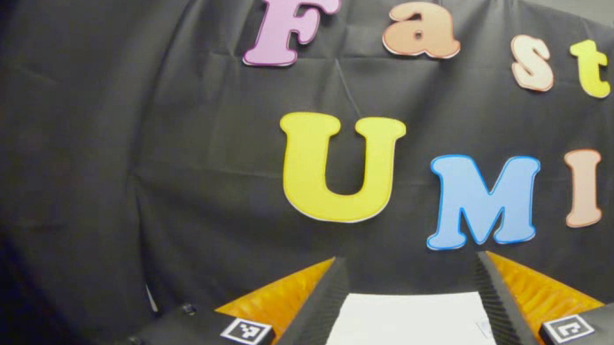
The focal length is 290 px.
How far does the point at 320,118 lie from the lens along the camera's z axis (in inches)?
30.04

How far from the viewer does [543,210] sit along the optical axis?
2.039 feet

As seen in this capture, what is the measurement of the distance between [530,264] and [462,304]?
358mm

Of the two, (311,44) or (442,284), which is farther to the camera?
(311,44)

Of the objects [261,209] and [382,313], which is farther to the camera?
[261,209]

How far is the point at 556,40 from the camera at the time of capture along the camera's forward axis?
0.638 m

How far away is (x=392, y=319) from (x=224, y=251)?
47.6 cm

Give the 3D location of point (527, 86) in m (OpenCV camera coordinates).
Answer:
(0.685, -0.305, 0.653)

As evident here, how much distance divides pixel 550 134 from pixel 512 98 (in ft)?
0.618

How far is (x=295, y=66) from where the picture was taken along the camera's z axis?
797 mm

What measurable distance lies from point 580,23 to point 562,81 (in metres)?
0.463

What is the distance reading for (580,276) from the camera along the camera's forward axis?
547 millimetres

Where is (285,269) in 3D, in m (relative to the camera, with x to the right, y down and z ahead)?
(-0.075, 0.293, 0.729)

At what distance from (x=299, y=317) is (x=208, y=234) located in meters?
0.736

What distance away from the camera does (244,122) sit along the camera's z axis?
31.11 inches

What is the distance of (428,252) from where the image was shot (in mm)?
691

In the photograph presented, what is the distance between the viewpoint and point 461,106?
697mm

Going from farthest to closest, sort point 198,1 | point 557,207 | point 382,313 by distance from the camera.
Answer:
point 198,1 > point 557,207 > point 382,313

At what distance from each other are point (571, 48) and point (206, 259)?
151.8cm

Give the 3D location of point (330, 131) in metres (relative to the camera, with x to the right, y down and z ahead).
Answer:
(0.063, -0.125, 0.757)

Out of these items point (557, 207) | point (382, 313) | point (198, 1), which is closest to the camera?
point (382, 313)

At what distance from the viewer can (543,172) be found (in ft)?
2.050

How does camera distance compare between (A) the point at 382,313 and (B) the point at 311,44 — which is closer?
(A) the point at 382,313
